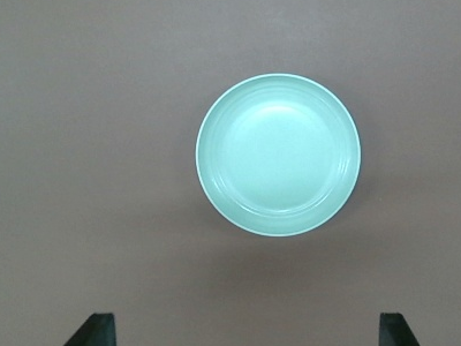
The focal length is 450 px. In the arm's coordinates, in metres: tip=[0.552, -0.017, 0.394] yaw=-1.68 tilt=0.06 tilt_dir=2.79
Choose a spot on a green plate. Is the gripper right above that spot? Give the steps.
Green plate: pixel (277, 142)
Where the gripper would land: (273, 156)
Offset right in the picture ≈ 0.005 m
Offset up in the picture ≈ 0.018 m
Picture right, in the arm's axes = (cos(yaw), sin(yaw)) = (cos(-1.68), sin(-1.68)) = (-0.109, -0.994)
Picture up, in the arm's axes = (-sin(yaw), cos(yaw)) = (0.994, -0.109)
Move = offset right × picture right + offset up × picture up = 0.005 × (-0.109, -0.994) + 0.018 × (0.994, -0.109) = (0.017, -0.007) m
Target = tip + move = (0.552, -0.017) + (0.017, -0.007) = (0.569, -0.024) m
Distance to move = √(0.017² + (-0.007)²) = 0.018 m
Lined up (within 0.02 m)? 0.018 < 0.02, so yes
